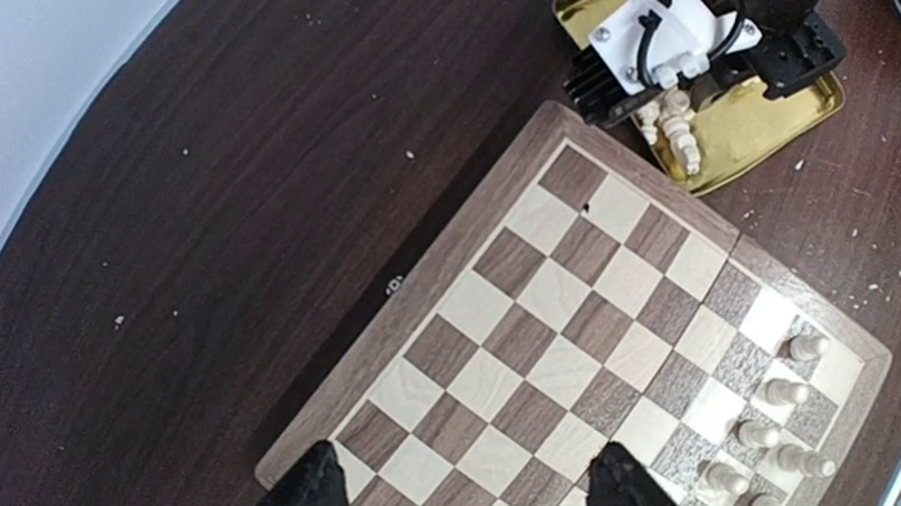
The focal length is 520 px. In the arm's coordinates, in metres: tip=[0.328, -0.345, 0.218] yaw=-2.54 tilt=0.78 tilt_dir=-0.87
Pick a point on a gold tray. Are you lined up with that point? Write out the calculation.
Gold tray: at (743, 126)
Spot straight below the gripper: (498, 415)
Offset right in the picture ≈ 0.175 m
Offset up in the picture ≈ 0.179 m
Picture right, in the arm's axes = (cos(yaw), sin(yaw)) = (cos(-2.54), sin(-2.54)) = (-0.824, -0.566)
Picture up, in the arm's axes = (-sin(yaw), cos(yaw)) = (0.566, -0.824)
Move = offset right × picture right + offset up × picture up = 0.175 × (-0.824, -0.566) + 0.179 × (0.566, -0.824) = (-0.043, -0.247) m
Target = tip + move = (0.328, -0.345) + (-0.043, -0.247) = (0.285, -0.592) m
Distance to move = √((-0.043)² + (-0.247)²) = 0.251 m
Lined up (within 0.02 m)? 0.251 ≥ 0.02, so no
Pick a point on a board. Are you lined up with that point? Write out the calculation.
Board: at (587, 308)
Spot straight below the gripper: (498, 415)
Offset right in the picture ≈ 0.049 m
Offset up in the picture ≈ 0.057 m
Picture right, in the arm's axes = (cos(yaw), sin(yaw)) = (cos(-2.54), sin(-2.54)) = (-0.824, -0.566)
Picture up, in the arm's axes = (-sin(yaw), cos(yaw)) = (0.566, -0.824)
Move = offset right × picture right + offset up × picture up = 0.049 × (-0.824, -0.566) + 0.057 × (0.566, -0.824) = (-0.008, -0.075) m
Target = tip + move = (0.328, -0.345) + (-0.008, -0.075) = (0.320, -0.420) m
Distance to move = √((-0.008)² + (-0.075)²) = 0.075 m
Lined up (within 0.02 m)? 0.075 ≥ 0.02, so no
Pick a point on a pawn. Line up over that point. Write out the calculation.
Pawn: at (805, 347)
Spot straight below the gripper: (498, 415)
Offset right in the picture ≈ 0.177 m
Offset up in the picture ≈ 0.025 m
Picture right, in the arm's axes = (cos(yaw), sin(yaw)) = (cos(-2.54), sin(-2.54)) = (-0.824, -0.566)
Picture up, in the arm's axes = (-sin(yaw), cos(yaw)) = (0.566, -0.824)
Move = offset right × picture right + offset up × picture up = 0.177 × (-0.824, -0.566) + 0.025 × (0.566, -0.824) = (-0.132, -0.121) m
Target = tip + move = (0.328, -0.345) + (-0.132, -0.121) = (0.196, -0.466) m
Distance to move = √((-0.132)² + (-0.121)²) = 0.179 m
Lined up already (within 0.02 m)? 0.179 ≥ 0.02, so no
